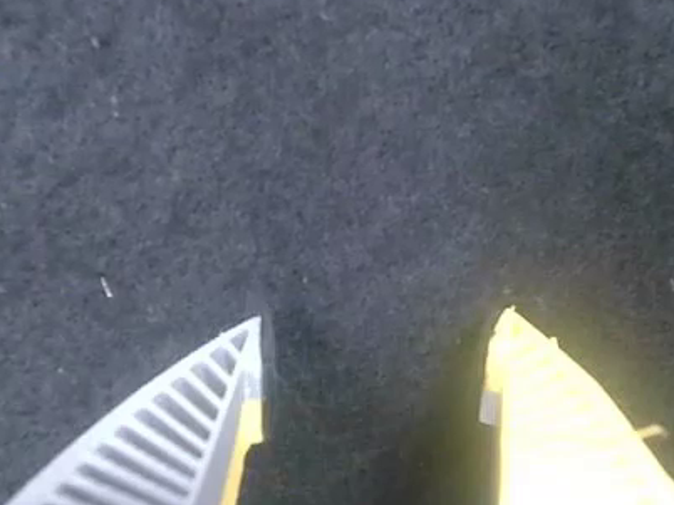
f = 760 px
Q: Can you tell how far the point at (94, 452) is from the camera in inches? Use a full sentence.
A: From the lens, the point at (94, 452) is about 3.5 in away.
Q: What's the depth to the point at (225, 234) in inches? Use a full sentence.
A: The estimated depth of the point at (225, 234) from the camera is 4.6 in.
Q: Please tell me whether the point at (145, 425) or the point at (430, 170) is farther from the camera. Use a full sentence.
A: Of the point at (145, 425) and the point at (430, 170), the more remote from the camera is the point at (430, 170).
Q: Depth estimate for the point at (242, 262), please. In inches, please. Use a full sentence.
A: Measured from the camera, the point at (242, 262) is 4.7 in away.
